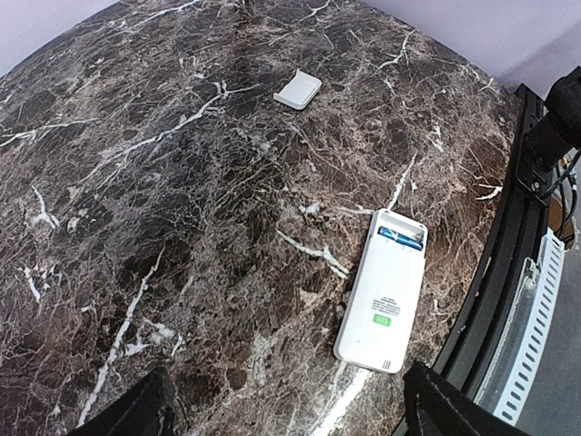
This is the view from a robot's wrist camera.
Prompt: If the photo were rotated 360 degrees, which side would the white remote control end up on, left or right?
Response: right

Prompt: If the left and right halves of the photo were swapped, would the white remote control end up in the left half?
Response: yes

Prompt: A horizontal line sweeps down the photo from the top edge. Which of the white remote control or the blue battery at <392, 235> does it touch first?
Response: the blue battery

Prompt: If the gripper swept sideways toward the blue battery at <392, 235>, which of its sides, left or right, would the gripper reach last, as seen from the camera?
Response: right

